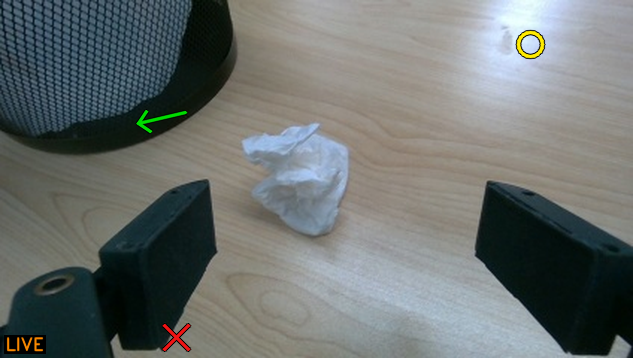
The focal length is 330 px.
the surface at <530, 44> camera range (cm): 25
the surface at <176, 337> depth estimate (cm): 15
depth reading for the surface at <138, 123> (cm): 21
